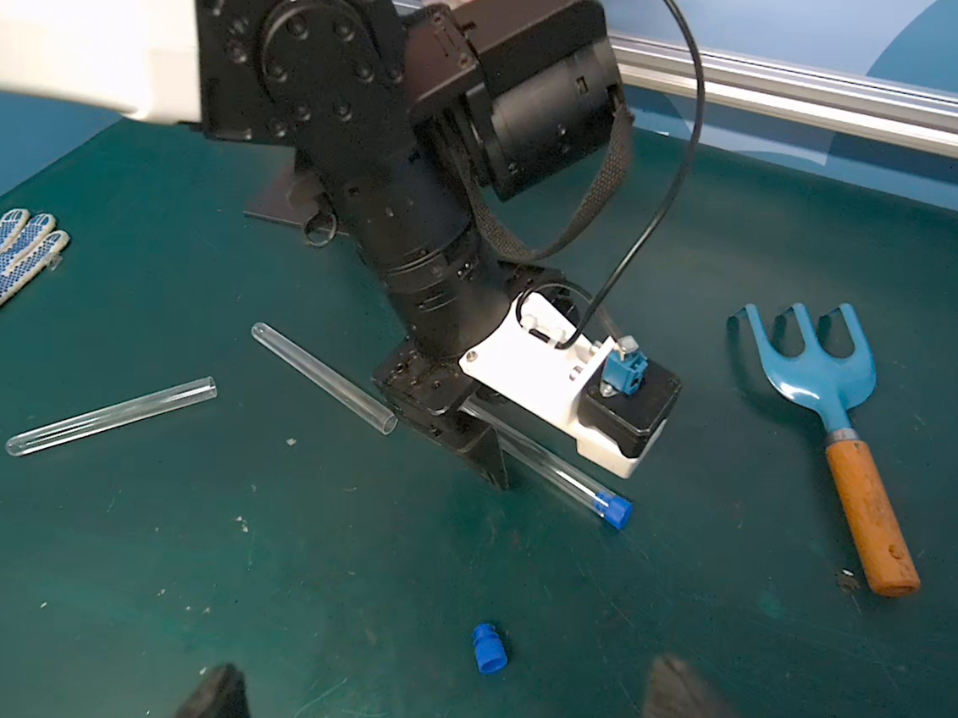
Prompt: Which side should I shove the toy rake from, left or right, so it slides out of the frame across the more distant side edge? Return JSON.
Response: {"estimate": "right"}

Prompt: If the loose stopper and the toy rake were swept leftward together in the camera's view, which of the toy rake or the loose stopper would be at the back, liable to be bumped from behind? Return JSON.
Response: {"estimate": "the toy rake"}

Prompt: In pixel coordinates with the origin at the top-left and y increasing downward, which has the larger y value: the toy rake or the loose stopper? Return JSON.
Response: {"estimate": "the loose stopper"}

